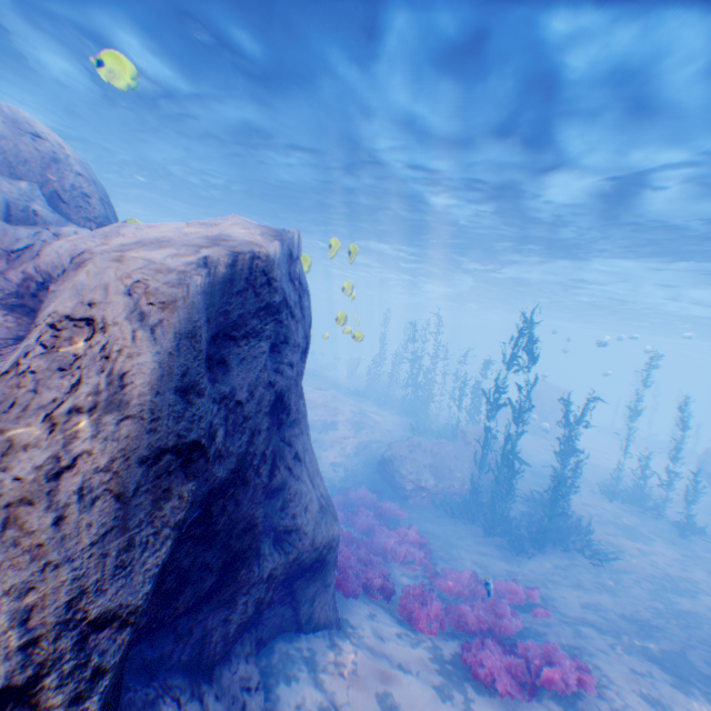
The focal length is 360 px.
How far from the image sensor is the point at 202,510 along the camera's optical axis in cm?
335

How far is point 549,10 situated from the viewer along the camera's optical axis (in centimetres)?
729

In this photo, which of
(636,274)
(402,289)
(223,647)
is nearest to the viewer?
(223,647)

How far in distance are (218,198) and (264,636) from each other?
25.9 meters

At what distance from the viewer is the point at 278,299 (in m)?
4.65

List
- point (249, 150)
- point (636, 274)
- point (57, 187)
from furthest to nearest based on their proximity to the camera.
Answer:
point (636, 274) > point (249, 150) > point (57, 187)

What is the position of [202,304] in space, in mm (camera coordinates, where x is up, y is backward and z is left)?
(465, -3273, 1407)

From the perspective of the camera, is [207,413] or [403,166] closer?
[207,413]

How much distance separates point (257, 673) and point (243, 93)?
604 inches

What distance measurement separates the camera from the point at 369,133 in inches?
515

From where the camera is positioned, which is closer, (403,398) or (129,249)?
(129,249)

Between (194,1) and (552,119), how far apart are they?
10065mm

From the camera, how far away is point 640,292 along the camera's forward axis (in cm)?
2733

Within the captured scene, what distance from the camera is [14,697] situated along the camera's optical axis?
1.91m

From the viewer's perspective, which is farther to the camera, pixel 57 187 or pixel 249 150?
pixel 249 150

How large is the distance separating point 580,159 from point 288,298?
1247 cm

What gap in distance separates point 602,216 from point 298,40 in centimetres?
1431

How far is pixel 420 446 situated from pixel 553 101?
46.4 ft

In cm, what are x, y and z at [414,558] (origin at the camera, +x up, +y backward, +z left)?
(-653, -1145, -191)

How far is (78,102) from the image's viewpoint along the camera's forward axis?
15117 mm

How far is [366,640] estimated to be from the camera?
6453mm

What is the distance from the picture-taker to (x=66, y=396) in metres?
2.55

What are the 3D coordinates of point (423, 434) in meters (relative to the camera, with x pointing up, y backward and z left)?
(-5.03, -22.53, -4.33)
